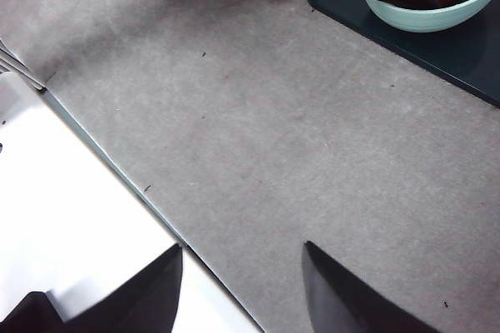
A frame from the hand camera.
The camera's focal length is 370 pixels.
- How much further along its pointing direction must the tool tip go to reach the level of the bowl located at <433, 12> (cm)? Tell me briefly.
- Still 20.2 centimeters.
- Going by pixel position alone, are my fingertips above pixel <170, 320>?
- Yes.
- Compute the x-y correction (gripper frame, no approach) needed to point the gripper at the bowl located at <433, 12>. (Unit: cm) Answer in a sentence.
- You'd move 14.5 centimeters to the right and 7.7 centimeters up.
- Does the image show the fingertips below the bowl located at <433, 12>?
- Yes.
